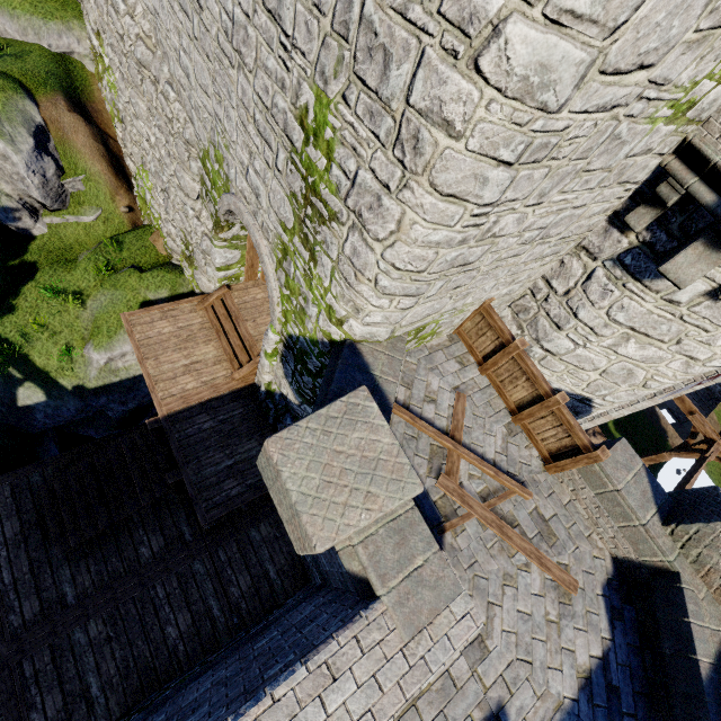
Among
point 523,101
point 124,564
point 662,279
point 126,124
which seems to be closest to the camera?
point 523,101

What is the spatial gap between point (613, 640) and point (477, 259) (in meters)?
6.62

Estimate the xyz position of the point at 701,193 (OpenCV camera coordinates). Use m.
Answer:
(4.66, -2.29, 4.93)

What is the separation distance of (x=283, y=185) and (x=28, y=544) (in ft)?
33.6

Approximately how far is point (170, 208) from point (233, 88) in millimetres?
5763

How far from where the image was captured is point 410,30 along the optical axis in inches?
116

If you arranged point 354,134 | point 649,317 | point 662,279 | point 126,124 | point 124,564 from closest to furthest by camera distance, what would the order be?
point 354,134, point 662,279, point 649,317, point 124,564, point 126,124

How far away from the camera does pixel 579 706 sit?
5.32 m

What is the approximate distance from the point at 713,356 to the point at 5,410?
58.2ft

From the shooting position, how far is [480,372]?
7652mm

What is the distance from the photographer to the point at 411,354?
7320mm

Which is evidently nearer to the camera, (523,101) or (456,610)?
(523,101)

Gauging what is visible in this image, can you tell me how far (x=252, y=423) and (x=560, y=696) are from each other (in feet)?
26.0

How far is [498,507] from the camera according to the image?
21.0 ft

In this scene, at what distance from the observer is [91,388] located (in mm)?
11156

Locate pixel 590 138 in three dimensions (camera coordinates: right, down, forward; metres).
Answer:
(2.26, -2.19, 3.54)

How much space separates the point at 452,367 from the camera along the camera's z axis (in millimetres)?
7512

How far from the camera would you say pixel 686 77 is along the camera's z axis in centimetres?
346

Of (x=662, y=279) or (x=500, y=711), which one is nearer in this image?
(x=500, y=711)

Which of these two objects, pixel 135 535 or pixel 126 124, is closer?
pixel 135 535

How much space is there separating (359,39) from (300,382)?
5.88 meters

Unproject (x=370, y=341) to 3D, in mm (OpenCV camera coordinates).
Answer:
(154, -300, 5816)

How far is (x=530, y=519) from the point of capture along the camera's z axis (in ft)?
21.1
